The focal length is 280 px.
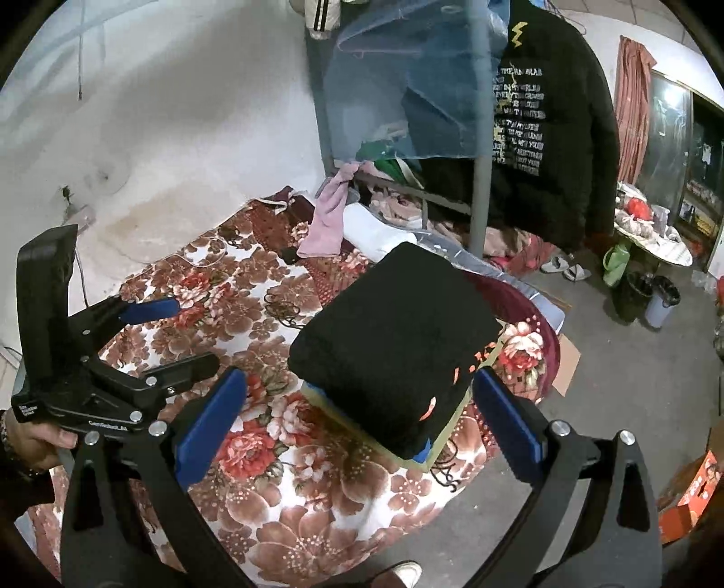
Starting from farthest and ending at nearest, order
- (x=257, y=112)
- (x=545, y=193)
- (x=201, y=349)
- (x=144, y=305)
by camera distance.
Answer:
(x=257, y=112) → (x=201, y=349) → (x=545, y=193) → (x=144, y=305)

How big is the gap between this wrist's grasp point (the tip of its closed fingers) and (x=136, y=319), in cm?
21.1

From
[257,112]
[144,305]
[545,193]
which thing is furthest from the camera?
[257,112]

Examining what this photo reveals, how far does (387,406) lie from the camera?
14.05 inches

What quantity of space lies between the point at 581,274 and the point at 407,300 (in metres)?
1.874

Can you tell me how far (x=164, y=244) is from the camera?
3.326 feet

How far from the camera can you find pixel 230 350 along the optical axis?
709 mm

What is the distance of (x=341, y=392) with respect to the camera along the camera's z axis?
0.411m

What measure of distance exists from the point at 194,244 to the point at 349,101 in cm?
89.6

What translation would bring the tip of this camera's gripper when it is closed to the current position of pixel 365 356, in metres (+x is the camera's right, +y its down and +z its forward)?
(0.003, 0.059, 0.282)

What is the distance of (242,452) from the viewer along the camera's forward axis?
46.9 centimetres

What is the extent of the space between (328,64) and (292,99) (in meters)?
0.244

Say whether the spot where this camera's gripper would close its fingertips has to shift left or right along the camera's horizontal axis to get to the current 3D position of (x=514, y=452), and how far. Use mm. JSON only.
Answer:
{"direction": "right", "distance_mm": 54}

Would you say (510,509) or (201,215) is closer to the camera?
(510,509)

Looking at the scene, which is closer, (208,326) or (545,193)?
(545,193)

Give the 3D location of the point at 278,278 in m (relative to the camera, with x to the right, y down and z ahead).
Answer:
(-0.295, -0.051, 0.948)

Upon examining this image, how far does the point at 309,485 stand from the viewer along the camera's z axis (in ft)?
1.354

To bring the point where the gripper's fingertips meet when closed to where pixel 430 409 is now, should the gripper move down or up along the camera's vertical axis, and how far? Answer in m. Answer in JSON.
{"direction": "down", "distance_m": 0.120}

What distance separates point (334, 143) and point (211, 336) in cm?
100.7

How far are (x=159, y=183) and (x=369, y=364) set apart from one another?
1.145m

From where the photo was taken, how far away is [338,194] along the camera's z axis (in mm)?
1107

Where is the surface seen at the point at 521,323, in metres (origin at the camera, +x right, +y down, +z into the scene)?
(0.363, 0.068, 0.559)

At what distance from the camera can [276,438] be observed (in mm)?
498

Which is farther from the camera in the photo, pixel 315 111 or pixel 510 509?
pixel 315 111

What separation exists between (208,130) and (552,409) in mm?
1956

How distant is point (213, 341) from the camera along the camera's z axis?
0.733 m

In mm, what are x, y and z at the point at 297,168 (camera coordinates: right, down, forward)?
(-316, -606, 1234)
